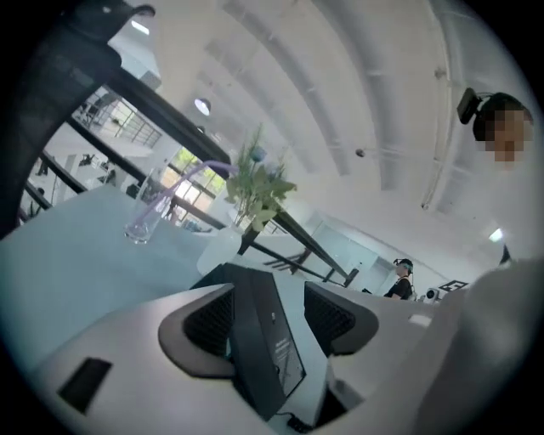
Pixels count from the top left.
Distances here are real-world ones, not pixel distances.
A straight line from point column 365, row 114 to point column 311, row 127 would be 1.57 m long.
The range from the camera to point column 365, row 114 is 1.70 m.
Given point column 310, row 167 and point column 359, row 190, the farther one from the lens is point column 310, row 167.
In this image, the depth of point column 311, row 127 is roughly 3.02 m.
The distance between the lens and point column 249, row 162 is 0.26 m.
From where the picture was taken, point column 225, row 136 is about 5.32 m away.
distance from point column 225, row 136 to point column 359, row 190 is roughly 6.04 m
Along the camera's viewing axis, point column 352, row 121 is 2.07 m out.
